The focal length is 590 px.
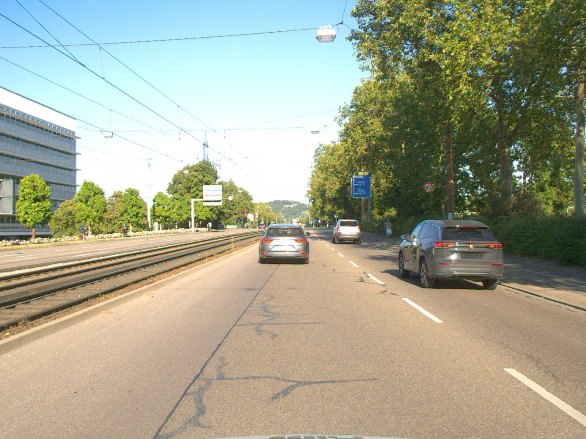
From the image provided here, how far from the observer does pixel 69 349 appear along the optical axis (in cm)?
688

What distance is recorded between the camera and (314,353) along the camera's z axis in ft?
22.9

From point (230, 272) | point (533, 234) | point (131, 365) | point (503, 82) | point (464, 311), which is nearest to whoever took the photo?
point (131, 365)

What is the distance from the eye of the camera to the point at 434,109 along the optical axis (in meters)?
31.9

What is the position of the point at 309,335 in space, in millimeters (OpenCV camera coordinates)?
(227, 1513, 8088)

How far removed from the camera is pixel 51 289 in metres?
16.1

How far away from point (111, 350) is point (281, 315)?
3.40 metres

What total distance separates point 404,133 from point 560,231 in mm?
29025

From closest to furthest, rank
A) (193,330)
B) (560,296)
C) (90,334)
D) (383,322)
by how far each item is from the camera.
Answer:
(90,334) → (193,330) → (383,322) → (560,296)

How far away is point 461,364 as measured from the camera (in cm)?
660

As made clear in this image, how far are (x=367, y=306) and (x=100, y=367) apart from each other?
6.03 metres

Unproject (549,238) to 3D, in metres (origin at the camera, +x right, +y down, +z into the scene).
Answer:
(9.86, 0.71, 22.91)

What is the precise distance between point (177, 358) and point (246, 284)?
7846 mm

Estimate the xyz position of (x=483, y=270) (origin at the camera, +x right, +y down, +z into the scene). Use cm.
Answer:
(423, 108, 1320)

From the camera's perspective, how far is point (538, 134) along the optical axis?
2744 cm

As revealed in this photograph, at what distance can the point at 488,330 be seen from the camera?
889 centimetres

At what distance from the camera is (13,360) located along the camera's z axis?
246 inches

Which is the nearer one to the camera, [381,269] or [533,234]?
[381,269]

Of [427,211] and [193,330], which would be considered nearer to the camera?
[193,330]

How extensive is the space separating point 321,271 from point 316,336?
35.7 feet

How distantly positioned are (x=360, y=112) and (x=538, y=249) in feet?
119

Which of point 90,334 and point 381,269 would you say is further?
point 381,269

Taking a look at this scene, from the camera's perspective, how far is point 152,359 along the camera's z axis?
21.2 feet
